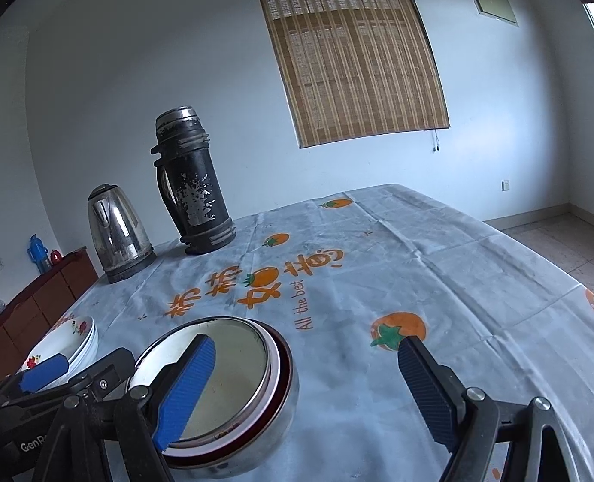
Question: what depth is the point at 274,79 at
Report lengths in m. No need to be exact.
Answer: 1.6 m

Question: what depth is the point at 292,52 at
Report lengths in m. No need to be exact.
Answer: 1.5 m

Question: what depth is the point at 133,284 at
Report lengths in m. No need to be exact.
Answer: 0.5 m

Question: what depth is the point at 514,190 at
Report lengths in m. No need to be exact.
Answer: 1.8 m

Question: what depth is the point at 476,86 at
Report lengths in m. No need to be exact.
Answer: 1.5 m

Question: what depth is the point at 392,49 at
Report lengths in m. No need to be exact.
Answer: 1.5 m

